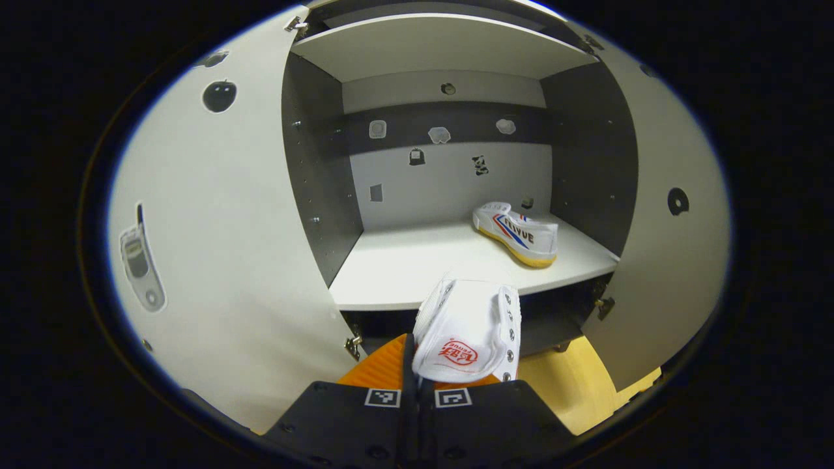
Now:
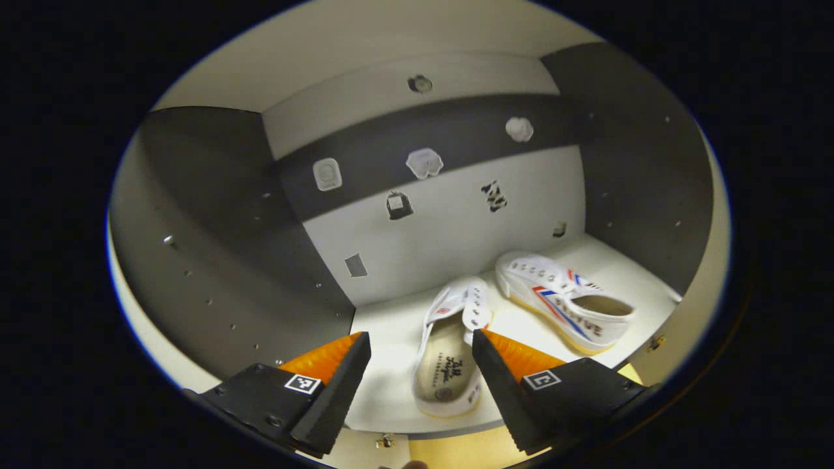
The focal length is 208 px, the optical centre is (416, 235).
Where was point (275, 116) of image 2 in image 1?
[350, 88]
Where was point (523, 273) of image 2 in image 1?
[488, 209]
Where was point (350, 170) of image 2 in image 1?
[391, 129]
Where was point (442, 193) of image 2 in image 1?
[446, 155]
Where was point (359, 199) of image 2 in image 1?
[392, 148]
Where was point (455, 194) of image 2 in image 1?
[454, 157]
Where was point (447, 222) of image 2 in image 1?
[445, 174]
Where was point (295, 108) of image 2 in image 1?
[366, 85]
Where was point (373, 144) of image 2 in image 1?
[411, 118]
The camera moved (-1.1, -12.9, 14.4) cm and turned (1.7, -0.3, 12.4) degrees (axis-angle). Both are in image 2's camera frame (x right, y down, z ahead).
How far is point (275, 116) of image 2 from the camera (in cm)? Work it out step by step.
Same point in image 1: (350, 88)
Lens distortion: too large to triangulate
Depth ≈ 21.0 cm
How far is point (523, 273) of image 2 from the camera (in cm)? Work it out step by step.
Same point in image 1: (488, 209)
Lens distortion: too large to triangulate
Depth ≈ 24.7 cm
